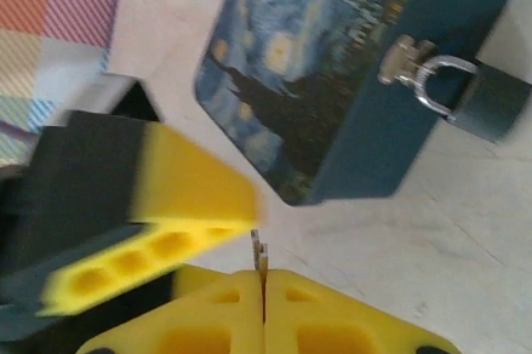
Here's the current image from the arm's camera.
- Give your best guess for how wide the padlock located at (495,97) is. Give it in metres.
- 0.031 metres
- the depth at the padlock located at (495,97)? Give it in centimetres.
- 21.4 centimetres
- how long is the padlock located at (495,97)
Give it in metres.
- 0.052 metres
